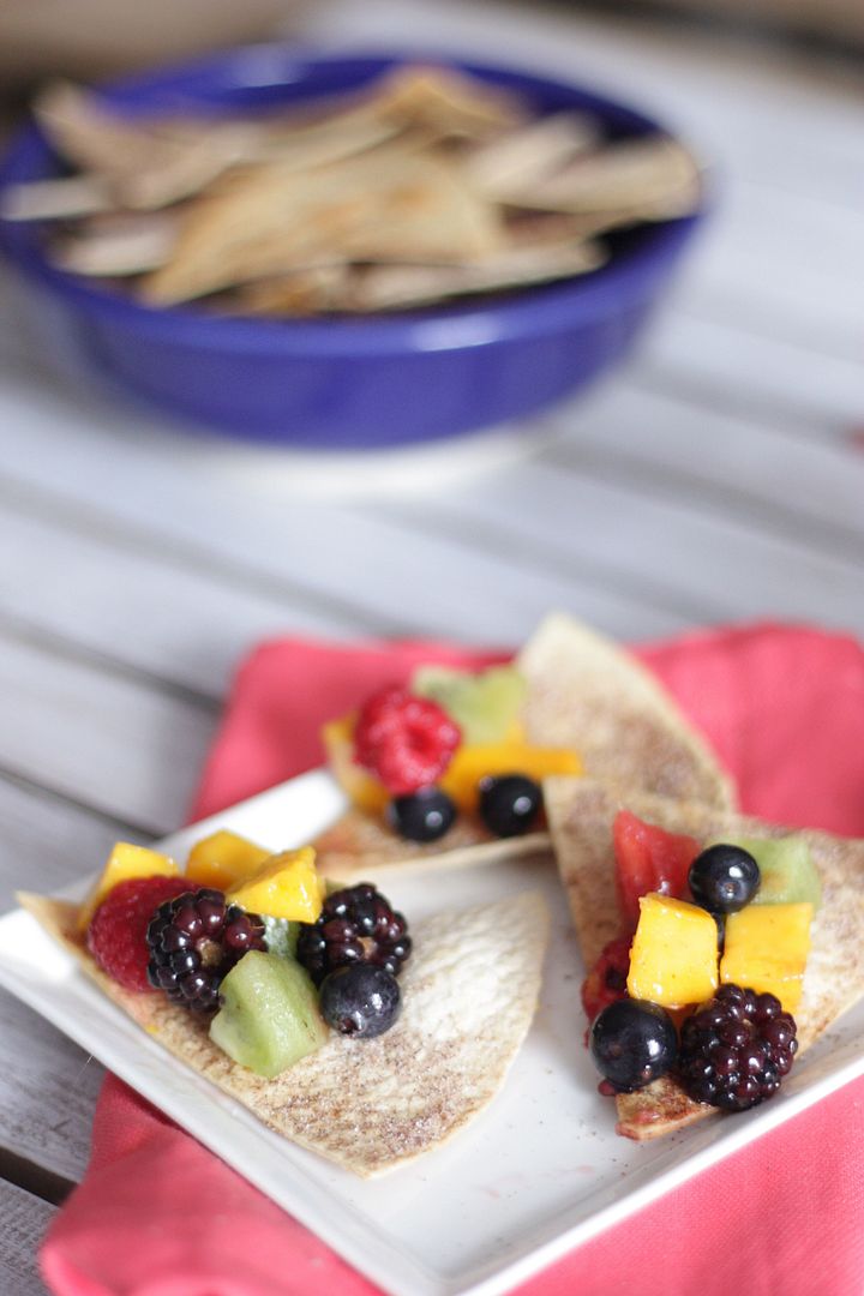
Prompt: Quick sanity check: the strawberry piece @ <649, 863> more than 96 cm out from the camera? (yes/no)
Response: No.

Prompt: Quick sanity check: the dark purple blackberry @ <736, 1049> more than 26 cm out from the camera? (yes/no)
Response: Yes.

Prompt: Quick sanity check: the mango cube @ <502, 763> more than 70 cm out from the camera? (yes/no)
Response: No.

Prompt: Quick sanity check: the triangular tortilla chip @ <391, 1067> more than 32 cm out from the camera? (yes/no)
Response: Yes.

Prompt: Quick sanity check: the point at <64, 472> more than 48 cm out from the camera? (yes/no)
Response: Yes.

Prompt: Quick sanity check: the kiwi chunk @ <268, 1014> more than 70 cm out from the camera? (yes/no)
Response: No.

